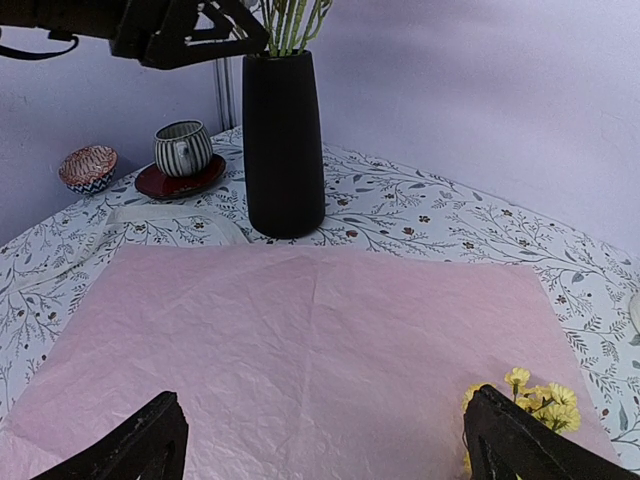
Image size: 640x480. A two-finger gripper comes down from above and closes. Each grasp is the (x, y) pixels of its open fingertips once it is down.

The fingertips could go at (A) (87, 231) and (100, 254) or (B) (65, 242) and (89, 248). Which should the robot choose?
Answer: A

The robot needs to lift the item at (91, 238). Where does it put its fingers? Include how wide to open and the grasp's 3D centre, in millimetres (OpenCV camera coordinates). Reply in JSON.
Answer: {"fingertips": [[80, 242], [109, 247]], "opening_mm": 60, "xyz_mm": [-307, 9, 391]}

